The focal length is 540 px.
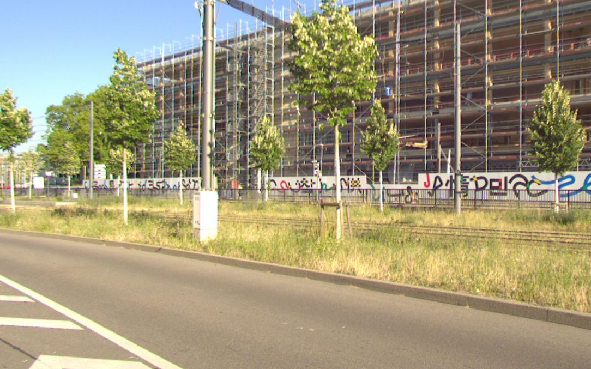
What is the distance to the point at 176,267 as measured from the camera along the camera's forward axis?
1024 centimetres

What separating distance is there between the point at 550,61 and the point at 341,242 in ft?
127

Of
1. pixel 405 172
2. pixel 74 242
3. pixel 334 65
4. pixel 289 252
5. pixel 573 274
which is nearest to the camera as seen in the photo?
pixel 573 274

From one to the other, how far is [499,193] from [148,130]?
27.9 m

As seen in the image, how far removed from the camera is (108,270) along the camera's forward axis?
10.3 m

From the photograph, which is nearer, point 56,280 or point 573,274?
point 573,274

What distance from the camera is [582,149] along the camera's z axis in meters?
22.5

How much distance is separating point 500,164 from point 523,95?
1150 cm

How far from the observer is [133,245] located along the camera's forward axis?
1342 cm

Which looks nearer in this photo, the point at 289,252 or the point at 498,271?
the point at 498,271

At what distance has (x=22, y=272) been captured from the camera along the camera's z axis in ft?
33.3

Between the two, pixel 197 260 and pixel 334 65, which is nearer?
pixel 197 260

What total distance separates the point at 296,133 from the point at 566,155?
141ft

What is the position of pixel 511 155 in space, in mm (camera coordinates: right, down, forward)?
(18654, -2409, 45283)

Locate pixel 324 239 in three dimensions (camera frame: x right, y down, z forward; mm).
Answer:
(678, 1236, 12580)

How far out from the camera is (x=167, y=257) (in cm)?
1202

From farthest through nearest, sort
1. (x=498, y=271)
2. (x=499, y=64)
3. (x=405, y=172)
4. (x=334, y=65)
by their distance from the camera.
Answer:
1. (x=405, y=172)
2. (x=499, y=64)
3. (x=334, y=65)
4. (x=498, y=271)

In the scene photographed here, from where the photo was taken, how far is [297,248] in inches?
456

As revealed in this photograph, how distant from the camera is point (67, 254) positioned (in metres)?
13.4

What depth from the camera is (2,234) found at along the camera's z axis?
804 inches

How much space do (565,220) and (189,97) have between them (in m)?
62.3

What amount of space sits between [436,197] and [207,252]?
33758mm

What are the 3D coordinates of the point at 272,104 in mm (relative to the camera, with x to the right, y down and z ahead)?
(-2646, -9519, 67399)
